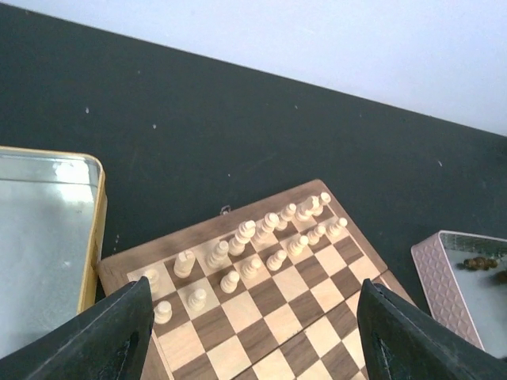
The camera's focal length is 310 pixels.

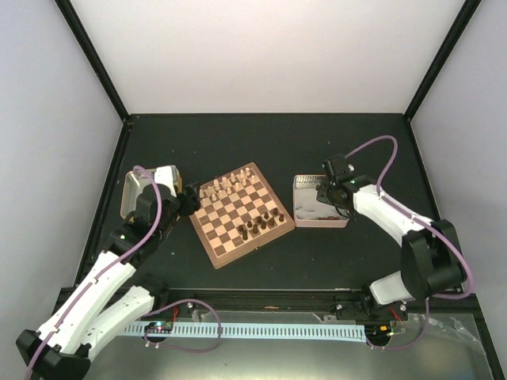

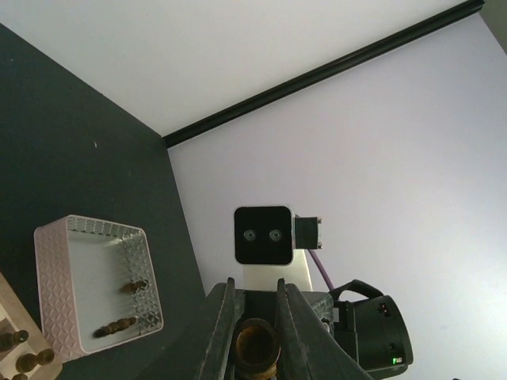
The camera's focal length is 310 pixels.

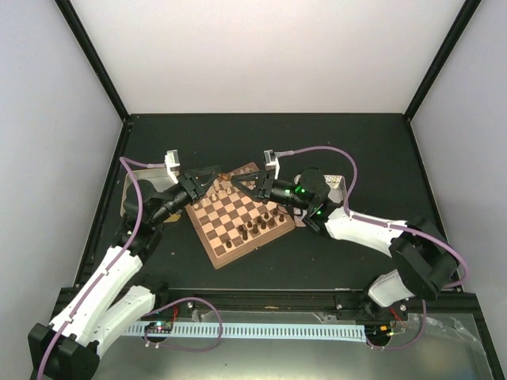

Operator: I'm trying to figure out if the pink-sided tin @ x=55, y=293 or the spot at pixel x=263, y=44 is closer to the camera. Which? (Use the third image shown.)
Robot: The pink-sided tin @ x=55, y=293
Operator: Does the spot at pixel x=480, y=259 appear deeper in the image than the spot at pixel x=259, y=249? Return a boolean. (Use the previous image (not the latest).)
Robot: True
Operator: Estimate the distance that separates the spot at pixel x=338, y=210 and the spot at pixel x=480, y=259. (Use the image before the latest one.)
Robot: Approx. 33.6 centimeters
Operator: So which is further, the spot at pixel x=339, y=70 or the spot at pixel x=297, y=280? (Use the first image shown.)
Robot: The spot at pixel x=339, y=70
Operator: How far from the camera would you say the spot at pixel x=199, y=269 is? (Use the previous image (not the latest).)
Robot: Approx. 85.5 centimeters
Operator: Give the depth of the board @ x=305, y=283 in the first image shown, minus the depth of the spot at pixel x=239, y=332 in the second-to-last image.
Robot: 24.6 centimeters
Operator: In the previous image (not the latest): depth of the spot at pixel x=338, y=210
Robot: Approx. 80.6 centimeters
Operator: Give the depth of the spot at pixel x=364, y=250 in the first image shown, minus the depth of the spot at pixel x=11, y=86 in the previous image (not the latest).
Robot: -7.2 centimeters
